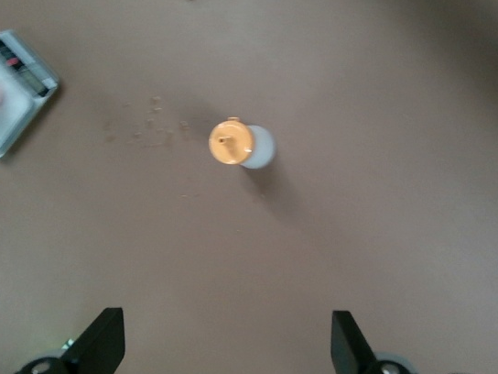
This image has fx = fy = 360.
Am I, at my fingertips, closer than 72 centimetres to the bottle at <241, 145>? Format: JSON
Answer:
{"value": true}
